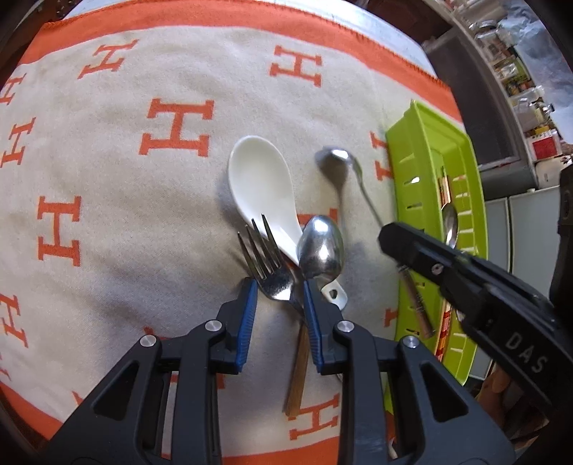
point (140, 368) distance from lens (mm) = 50
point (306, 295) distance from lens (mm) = 102
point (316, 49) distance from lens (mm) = 160
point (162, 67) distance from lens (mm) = 116
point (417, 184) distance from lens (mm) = 141
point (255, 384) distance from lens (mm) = 115
